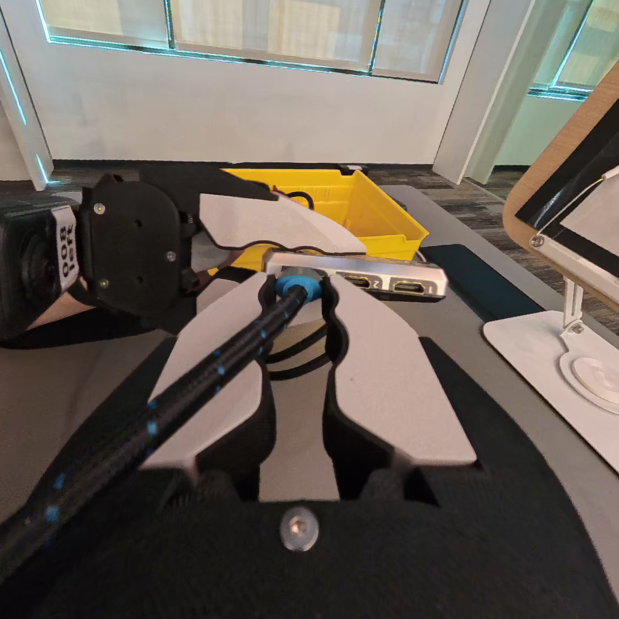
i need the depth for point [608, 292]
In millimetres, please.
280 millimetres
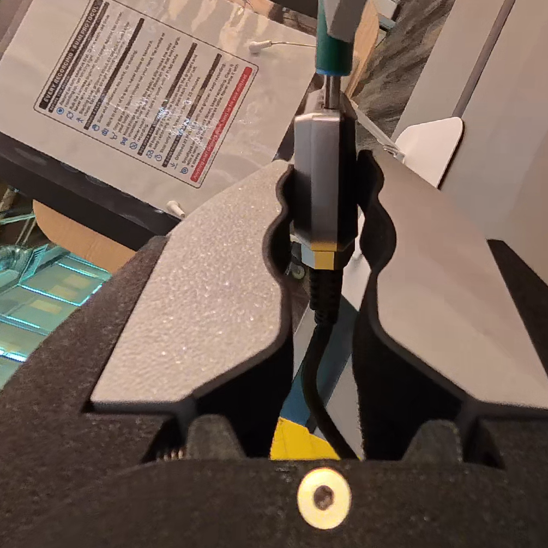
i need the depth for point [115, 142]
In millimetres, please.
417 millimetres
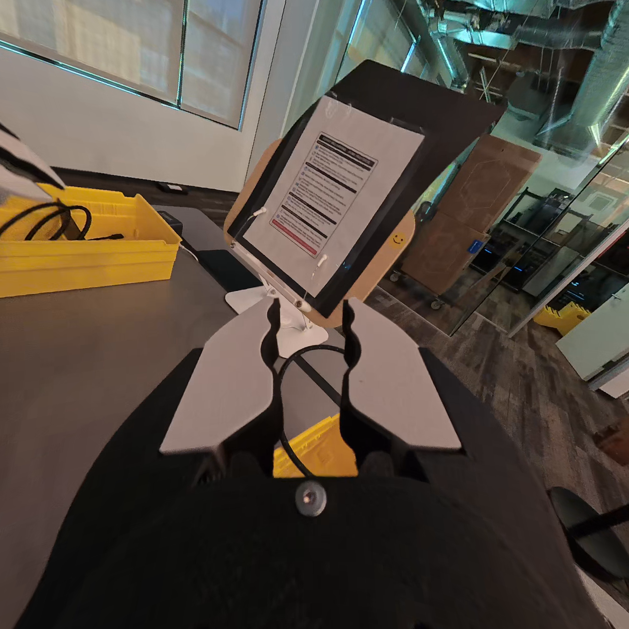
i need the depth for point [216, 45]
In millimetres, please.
2517 millimetres
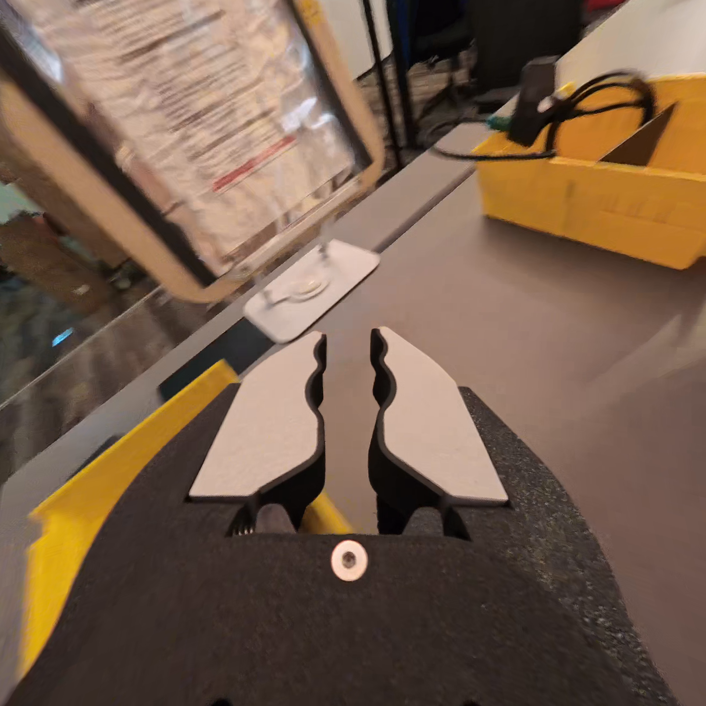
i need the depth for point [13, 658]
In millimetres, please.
300 millimetres
